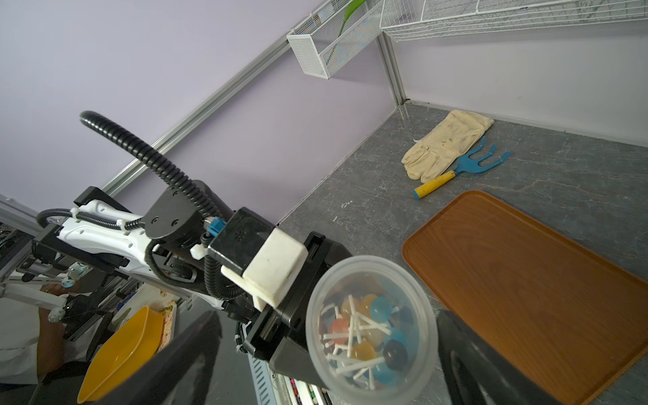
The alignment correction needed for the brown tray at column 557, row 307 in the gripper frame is 34 cm right and 20 cm down.
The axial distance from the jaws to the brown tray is 17 cm.
